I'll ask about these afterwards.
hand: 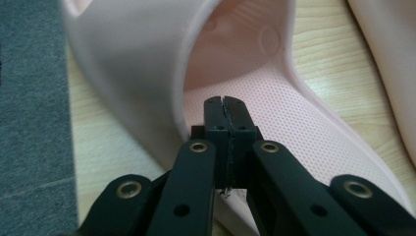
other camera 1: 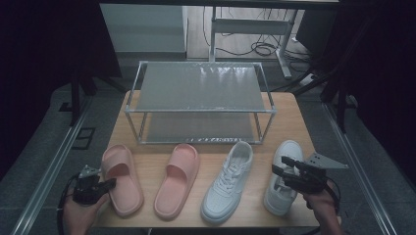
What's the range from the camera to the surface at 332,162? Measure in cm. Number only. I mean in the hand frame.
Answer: 12.1
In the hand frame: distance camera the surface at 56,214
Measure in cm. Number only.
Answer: 65.6
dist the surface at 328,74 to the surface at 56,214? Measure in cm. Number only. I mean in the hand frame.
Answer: 81.9
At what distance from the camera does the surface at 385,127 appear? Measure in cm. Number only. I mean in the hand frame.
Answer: 16.1
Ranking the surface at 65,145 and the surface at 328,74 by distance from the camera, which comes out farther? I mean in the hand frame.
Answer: surface at 65,145
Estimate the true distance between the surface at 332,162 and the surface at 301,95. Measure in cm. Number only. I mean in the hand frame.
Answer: 5.6
